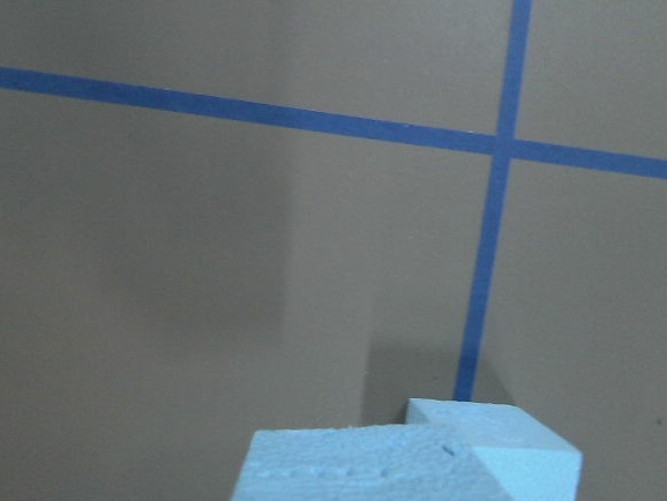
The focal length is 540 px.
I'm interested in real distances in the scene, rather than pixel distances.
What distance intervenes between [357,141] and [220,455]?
174 millimetres

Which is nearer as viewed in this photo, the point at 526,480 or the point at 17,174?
the point at 526,480

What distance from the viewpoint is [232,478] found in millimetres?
274

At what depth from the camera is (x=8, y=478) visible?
0.860 feet

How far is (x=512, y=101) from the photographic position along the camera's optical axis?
0.906ft

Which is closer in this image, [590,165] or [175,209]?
[175,209]

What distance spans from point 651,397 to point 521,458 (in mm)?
121

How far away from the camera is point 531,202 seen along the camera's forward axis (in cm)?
28.1

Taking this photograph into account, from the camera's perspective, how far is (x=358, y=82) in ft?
0.877

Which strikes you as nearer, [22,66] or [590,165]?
[22,66]

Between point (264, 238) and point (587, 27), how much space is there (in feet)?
0.648

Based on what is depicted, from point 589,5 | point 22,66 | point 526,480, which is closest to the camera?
point 526,480

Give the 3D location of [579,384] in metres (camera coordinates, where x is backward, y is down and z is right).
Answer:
(-0.291, 0.072, 0.132)

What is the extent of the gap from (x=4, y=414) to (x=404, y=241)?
0.217 metres

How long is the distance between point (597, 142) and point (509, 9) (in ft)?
0.269

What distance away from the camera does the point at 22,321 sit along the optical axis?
0.258 metres

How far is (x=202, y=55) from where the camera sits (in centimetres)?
25.9

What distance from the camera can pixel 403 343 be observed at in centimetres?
27.9

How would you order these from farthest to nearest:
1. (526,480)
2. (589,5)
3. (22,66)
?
(589,5) > (22,66) > (526,480)

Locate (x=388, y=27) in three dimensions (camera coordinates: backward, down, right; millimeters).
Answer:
(-267, -111, 27)

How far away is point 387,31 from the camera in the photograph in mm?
267

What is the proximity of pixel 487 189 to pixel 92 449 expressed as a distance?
0.786 ft

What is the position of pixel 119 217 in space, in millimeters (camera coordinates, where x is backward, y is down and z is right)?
(-260, -16, -105)
